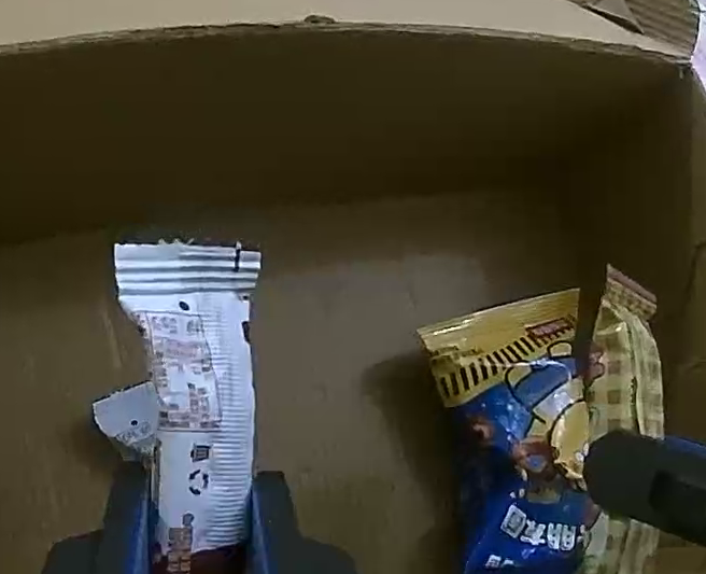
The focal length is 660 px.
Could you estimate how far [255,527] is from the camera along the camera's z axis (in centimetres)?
10.1

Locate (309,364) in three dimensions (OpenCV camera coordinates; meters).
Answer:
(-0.015, 0.027, 0.233)

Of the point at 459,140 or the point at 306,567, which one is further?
the point at 459,140

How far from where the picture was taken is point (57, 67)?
5.30 inches

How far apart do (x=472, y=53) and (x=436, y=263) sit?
101 millimetres

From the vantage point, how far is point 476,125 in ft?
0.738

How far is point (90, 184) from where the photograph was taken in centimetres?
18.8

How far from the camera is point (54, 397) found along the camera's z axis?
19.8cm

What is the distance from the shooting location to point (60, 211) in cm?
19.7

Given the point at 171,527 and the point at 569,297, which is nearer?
the point at 171,527

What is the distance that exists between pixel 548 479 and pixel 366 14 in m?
0.158

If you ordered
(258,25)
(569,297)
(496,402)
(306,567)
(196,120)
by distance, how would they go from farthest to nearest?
(569,297) > (496,402) > (196,120) > (258,25) > (306,567)

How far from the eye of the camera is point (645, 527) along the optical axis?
14.9 cm

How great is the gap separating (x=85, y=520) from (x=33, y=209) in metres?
0.101

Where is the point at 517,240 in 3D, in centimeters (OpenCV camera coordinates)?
(7.2, -2.0, 28.4)

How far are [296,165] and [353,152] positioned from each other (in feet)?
0.065

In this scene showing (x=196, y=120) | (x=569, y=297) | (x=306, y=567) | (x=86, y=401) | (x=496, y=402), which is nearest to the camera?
(x=306, y=567)

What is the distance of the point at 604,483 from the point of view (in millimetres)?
145

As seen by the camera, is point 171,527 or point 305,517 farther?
point 305,517

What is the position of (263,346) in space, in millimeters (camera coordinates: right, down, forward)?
(-31, 21, 229)

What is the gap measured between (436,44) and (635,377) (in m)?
0.100

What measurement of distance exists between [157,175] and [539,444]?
0.507 ft

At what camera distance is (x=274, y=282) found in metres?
0.238
